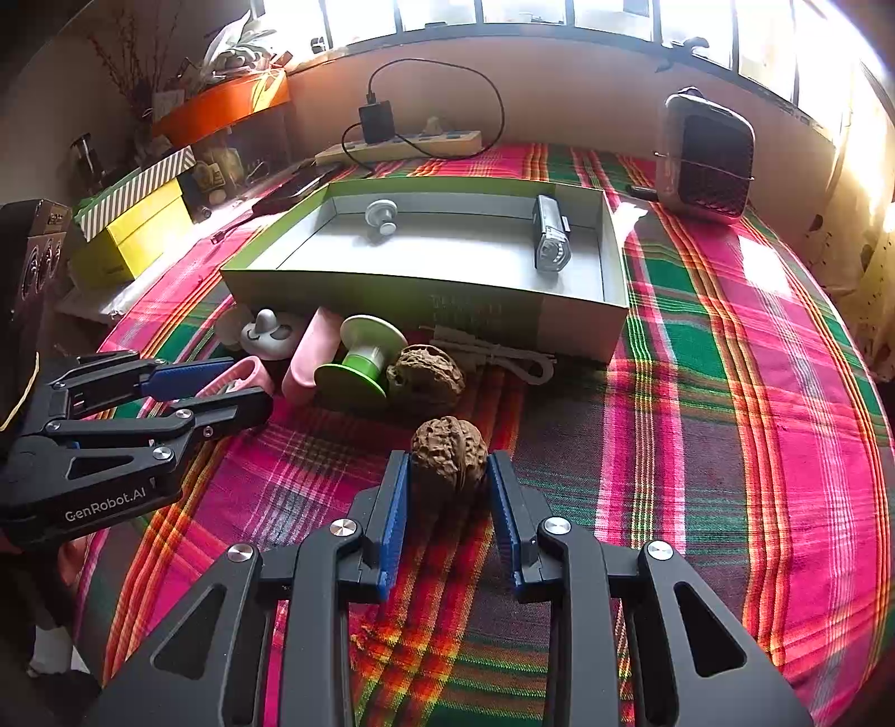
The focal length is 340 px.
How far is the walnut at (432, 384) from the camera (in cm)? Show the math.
Physical size ≈ 2.9 cm
Edges: (393, 364), (458, 397)
Size in pixels = √((458 - 393)² + (397 - 364)²) = 73 px
Distance from the camera = focal length × physical size / size in pixels = 340 × 2.9 / 73 = 13.5 cm
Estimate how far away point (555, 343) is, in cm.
15.6
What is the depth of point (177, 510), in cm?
12.3
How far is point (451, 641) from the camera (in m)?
0.089
